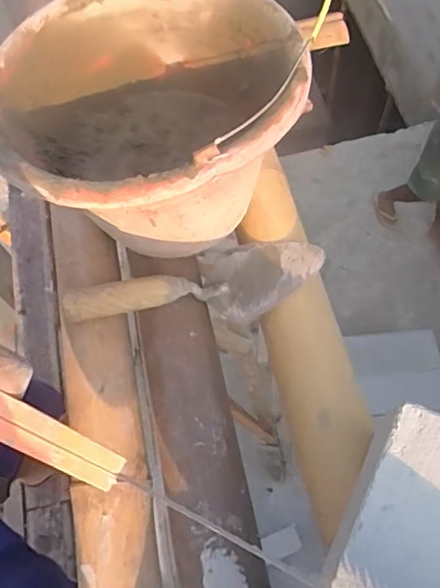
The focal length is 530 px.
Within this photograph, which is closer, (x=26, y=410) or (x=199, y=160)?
(x=26, y=410)

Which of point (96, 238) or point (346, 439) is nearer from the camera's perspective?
point (346, 439)

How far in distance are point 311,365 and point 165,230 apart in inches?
7.99

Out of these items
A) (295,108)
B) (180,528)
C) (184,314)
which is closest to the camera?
(295,108)

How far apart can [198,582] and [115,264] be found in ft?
1.08

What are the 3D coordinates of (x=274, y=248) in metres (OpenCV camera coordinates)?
(0.062, -0.052, 0.602)

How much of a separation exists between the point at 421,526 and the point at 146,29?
537 mm

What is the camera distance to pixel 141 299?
560 millimetres

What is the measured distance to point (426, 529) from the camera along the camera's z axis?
1.305ft

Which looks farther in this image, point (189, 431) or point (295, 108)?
point (189, 431)

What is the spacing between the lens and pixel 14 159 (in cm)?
44.2

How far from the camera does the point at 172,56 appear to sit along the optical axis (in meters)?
0.59

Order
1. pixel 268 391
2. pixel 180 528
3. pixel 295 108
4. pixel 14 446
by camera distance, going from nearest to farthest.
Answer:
pixel 14 446, pixel 295 108, pixel 180 528, pixel 268 391

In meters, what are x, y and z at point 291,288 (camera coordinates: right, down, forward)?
(0.080, -0.006, 0.587)

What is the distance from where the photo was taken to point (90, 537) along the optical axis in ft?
1.65

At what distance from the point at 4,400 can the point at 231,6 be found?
0.44m

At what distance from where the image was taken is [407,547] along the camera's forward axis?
1.293 ft

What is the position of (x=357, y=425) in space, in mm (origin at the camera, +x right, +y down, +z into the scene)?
(131, 124, 509)

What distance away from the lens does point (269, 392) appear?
188.0 centimetres

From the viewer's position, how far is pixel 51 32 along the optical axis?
0.52m

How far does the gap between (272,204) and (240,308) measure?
13.9 centimetres

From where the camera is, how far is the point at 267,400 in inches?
75.13

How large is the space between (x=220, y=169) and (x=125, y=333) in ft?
0.79
